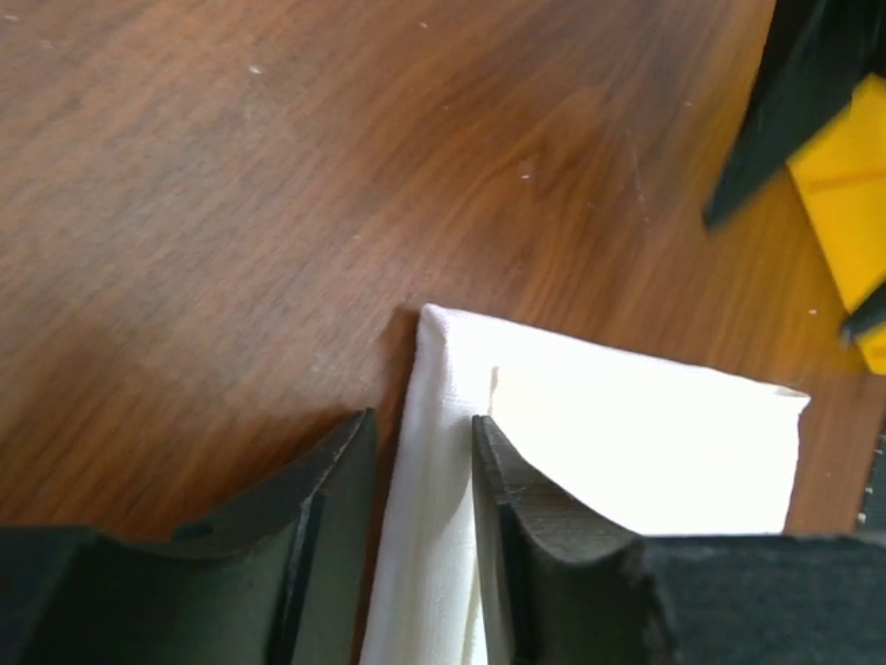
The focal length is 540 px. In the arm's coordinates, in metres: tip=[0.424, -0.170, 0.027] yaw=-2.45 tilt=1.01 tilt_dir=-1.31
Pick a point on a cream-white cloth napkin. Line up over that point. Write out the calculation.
Cream-white cloth napkin: at (669, 446)
Going straight down, the gripper lands at: (402, 422)
Error right in the image ≈ 0.134 m
Error up in the image ≈ -0.020 m
Image right, in the arm's axes = (cos(yaw), sin(yaw)) = (cos(-2.45), sin(-2.45)) = (-0.770, -0.638)
Image up, in the arm's axes = (-sin(yaw), cos(yaw)) = (0.638, -0.770)
Move = error right × image right + error up × image up = 0.134 × (-0.770, -0.638) + (-0.020) × (0.638, -0.770) = (-0.116, -0.070) m
Goal = tip + move = (0.424, -0.170) + (-0.116, -0.070) = (0.308, -0.240) m
Length of the move = √((-0.116)² + (-0.070)²) = 0.135 m
Lined up before moving (within 0.02 m)? 0.135 ≥ 0.02, so no
